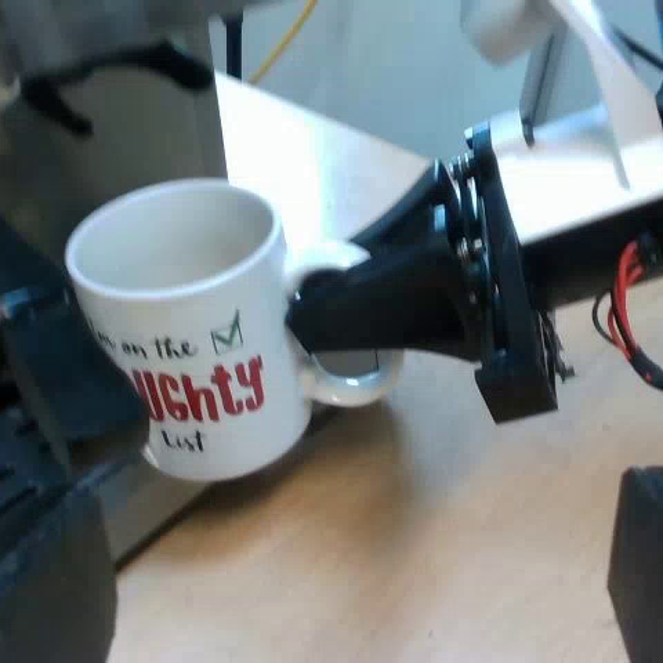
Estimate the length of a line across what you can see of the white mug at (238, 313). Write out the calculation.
Actual size ≈ 11.7 cm
Edge pixels: (181, 181), (294, 441)
Size in the image = sqrt((294 - 181)^2 + (441 - 181)^2) = 283 px
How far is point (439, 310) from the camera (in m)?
0.29
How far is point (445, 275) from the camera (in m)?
0.28
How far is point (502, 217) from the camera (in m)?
0.28
